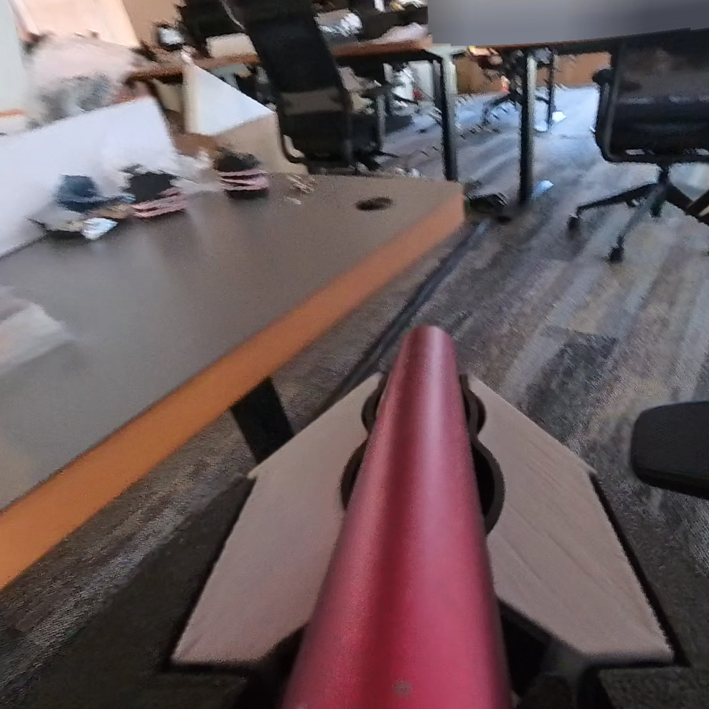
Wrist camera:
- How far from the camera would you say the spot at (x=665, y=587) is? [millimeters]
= 60
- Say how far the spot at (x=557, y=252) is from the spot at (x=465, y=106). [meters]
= 3.630
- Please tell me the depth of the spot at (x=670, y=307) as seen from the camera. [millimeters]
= 1533
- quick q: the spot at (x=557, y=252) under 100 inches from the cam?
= yes
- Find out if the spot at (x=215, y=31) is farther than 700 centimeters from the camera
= no
